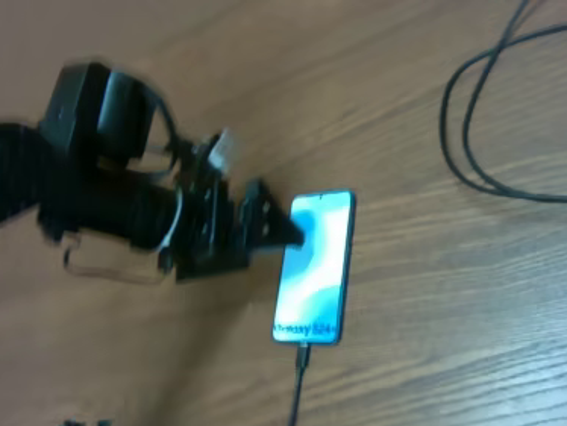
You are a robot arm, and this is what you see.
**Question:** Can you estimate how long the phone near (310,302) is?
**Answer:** 155 millimeters

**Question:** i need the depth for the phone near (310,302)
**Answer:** 487 millimeters

